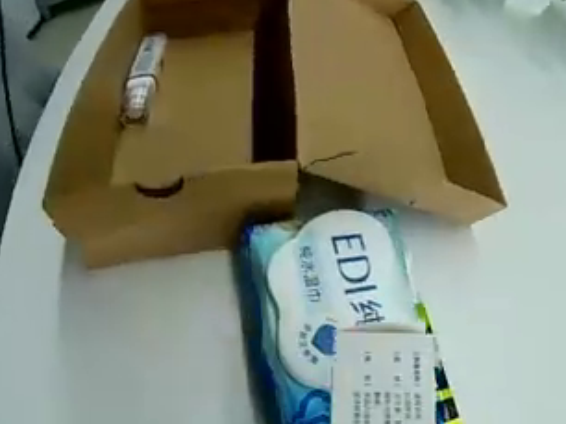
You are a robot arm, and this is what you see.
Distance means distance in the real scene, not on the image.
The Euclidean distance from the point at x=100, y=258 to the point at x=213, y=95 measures 7 inches.
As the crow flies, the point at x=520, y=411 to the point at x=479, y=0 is 25 inches.
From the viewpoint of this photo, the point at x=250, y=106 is 14 inches away.
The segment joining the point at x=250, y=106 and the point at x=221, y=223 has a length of 6 inches.
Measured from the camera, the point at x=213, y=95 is 14 inches away.
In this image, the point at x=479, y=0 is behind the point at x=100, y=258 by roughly 11 inches.
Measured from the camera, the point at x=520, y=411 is 8 inches away.
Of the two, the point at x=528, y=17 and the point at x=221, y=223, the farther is the point at x=528, y=17.
